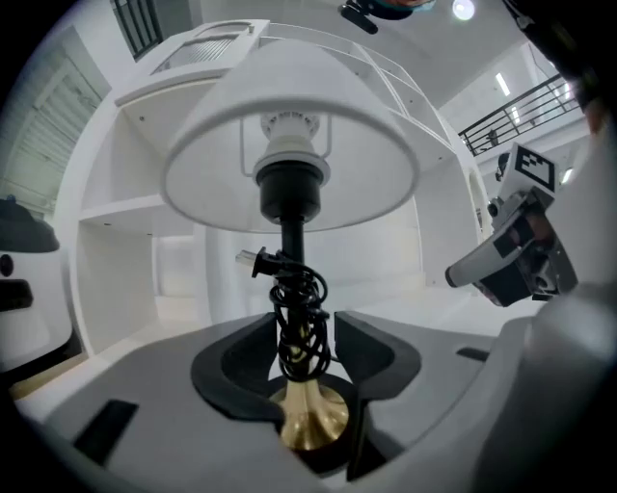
Find the real distance, not the image one, between pixel [419, 277] and pixel [351, 234]. Measure in cm. Answer: 37.2 centimeters
Say the depth of pixel [419, 277]. Measure in cm. Answer: 51.6 centimeters
In this image, is pixel [223, 305] over 50 centimeters away from the camera? (yes/no) Answer: No
Pixel [223, 305] to pixel [349, 241], how far (cm)? Answer: 42.0 centimeters
what is the distance from camera to pixel [349, 241] minus the distance to pixel [266, 300]
Measure in cm. Answer: 9.8 centimeters
How far away from the viewer does pixel [271, 241] sit (cm)? Answer: 39.6 centimeters
If you stretched a string from pixel [271, 241] straight to pixel [183, 280], how long would it be (cm)? Answer: 28.0 centimeters
